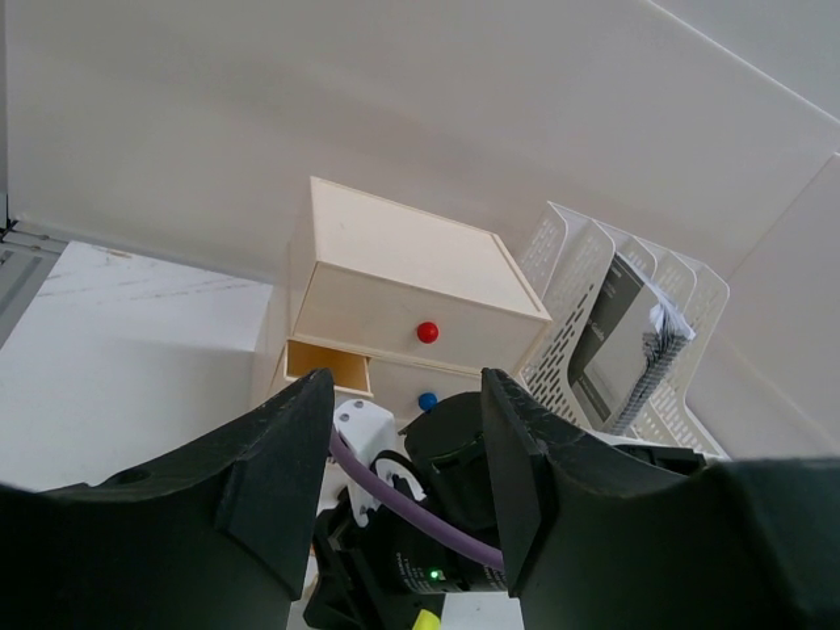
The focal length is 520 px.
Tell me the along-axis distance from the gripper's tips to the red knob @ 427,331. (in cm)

About 19.5 centimeters

